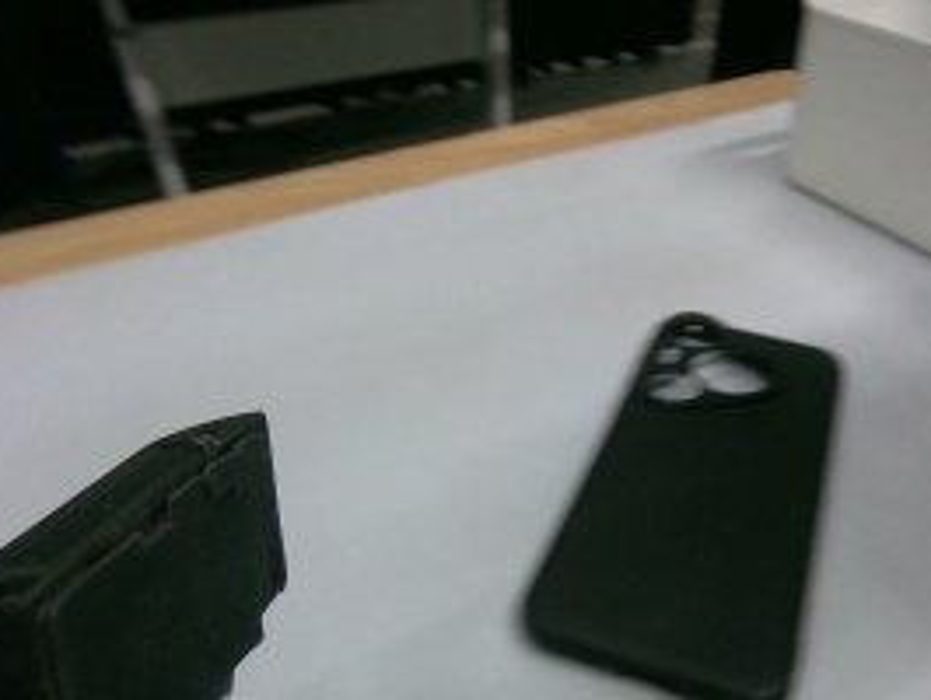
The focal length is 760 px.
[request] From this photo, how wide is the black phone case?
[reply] 2.9 inches
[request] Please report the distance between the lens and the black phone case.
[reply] 8.5 inches
